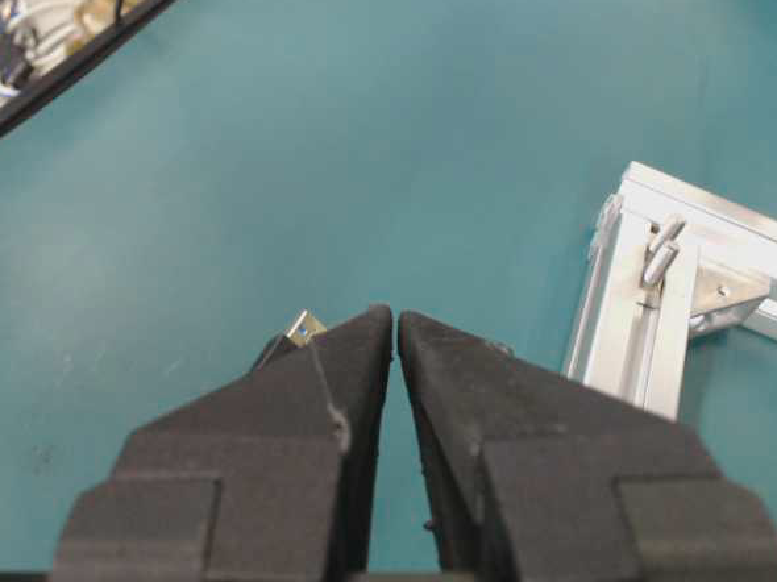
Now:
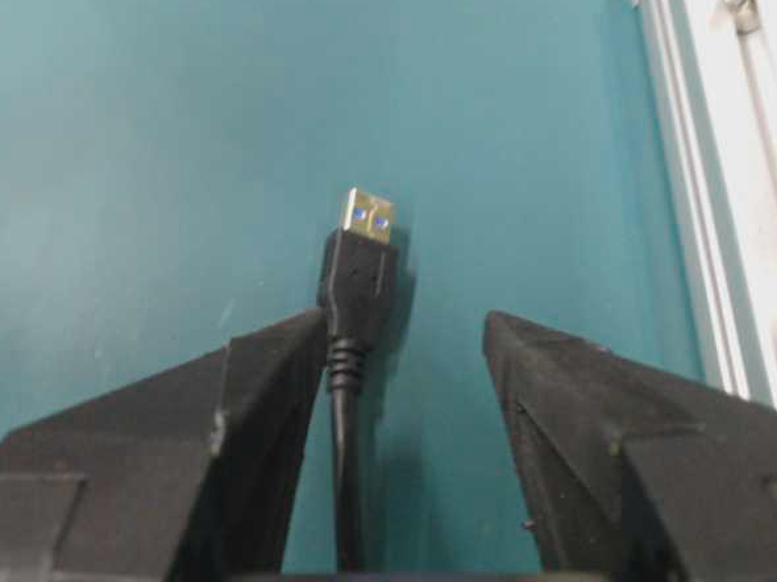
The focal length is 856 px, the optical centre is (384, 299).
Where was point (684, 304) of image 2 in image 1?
hidden
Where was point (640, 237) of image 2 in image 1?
hidden
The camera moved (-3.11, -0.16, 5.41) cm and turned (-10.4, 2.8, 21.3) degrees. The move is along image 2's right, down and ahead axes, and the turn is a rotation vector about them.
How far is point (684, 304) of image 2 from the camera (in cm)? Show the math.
Same point in image 1: hidden, so can't triangulate
Depth by eye ≈ 19.1 cm
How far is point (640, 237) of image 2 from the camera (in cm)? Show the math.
Same point in image 1: hidden, so can't triangulate
Depth by eye ≈ 19.8 cm
